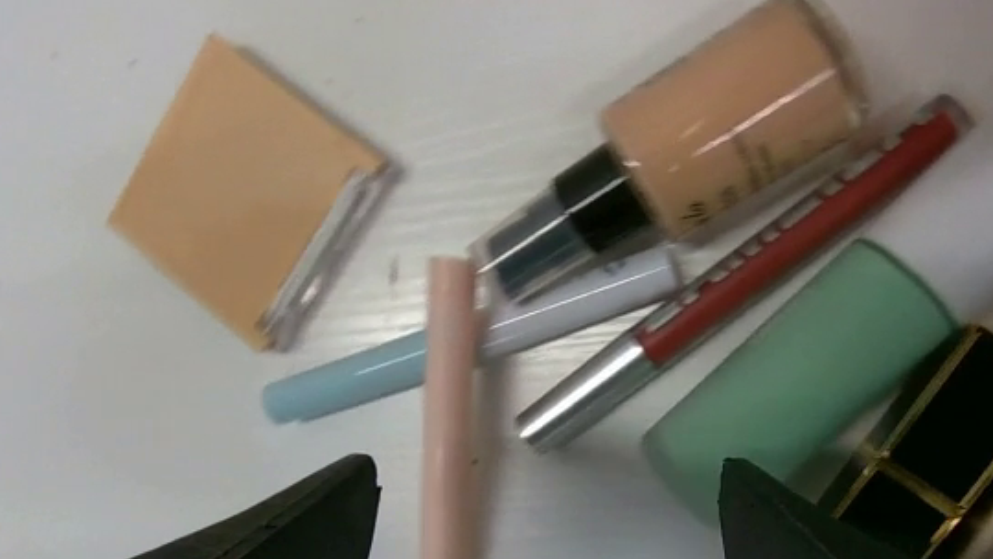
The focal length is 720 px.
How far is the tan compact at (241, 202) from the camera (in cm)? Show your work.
Physical size ≈ 7.0 cm
Endpoints: (185, 289), (310, 96)
Apparent size = √((310 - 185)² + (289 - 96)²) = 230 px
Distance = focal length × physical size / apparent size = 720 × 7.0 / 230 = 21.9 cm
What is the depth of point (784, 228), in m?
0.180
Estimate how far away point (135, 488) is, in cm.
23.6
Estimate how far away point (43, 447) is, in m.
0.244
